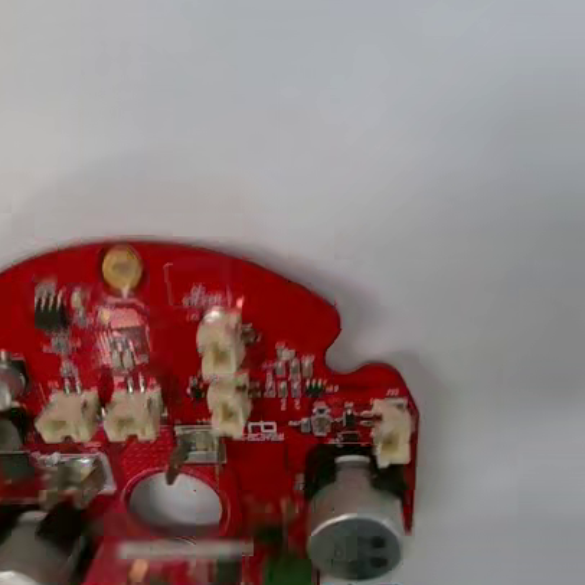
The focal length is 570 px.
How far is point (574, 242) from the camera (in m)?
0.100
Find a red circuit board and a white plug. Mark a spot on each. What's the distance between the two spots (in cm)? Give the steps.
Red circuit board: at (288, 337), depth ≈ 9.2 cm
White plug: at (391, 435), depth ≈ 9.5 cm
Offset in the image plane ≈ 2.4 cm
Depth offset = 9.5 − 9.2 = 0.3 cm
Total distance = √(offset in the image plane² + depth offset²) = √(2.4² + 0.3²) = 2.4 cm
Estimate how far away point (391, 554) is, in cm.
9.2
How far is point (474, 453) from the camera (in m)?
0.114
